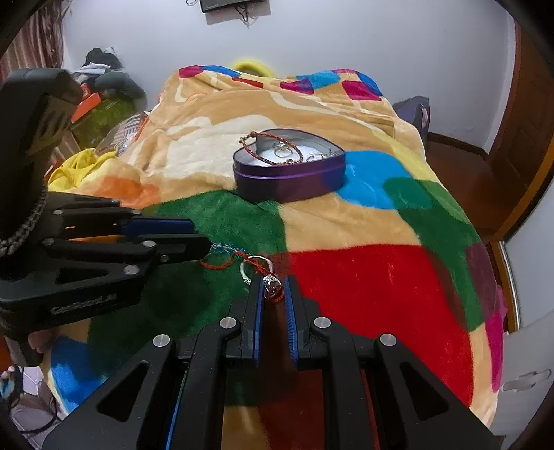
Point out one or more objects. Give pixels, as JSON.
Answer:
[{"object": "silver ring", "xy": [254, 264]}]

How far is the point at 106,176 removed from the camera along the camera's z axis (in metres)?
0.210

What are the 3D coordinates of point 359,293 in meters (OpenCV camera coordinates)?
(0.054, 0.039, 0.118)

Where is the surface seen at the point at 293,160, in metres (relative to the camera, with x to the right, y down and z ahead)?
(0.023, -0.067, 0.202)

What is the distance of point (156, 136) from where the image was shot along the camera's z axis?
307 millimetres

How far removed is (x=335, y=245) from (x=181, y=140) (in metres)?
0.288

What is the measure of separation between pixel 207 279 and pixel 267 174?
0.297 feet

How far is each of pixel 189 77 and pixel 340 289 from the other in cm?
74.4

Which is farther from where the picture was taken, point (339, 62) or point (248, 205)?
point (339, 62)

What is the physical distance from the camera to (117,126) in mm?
926

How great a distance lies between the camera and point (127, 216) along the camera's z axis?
0.129m

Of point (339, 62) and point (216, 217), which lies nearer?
point (216, 217)

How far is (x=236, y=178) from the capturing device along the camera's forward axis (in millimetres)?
182

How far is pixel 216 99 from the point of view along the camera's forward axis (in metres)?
0.336

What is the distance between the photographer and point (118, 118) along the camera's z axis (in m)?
1.212

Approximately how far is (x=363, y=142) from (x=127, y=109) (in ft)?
6.223

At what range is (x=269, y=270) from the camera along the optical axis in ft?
0.454

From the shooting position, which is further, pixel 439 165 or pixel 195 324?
pixel 439 165
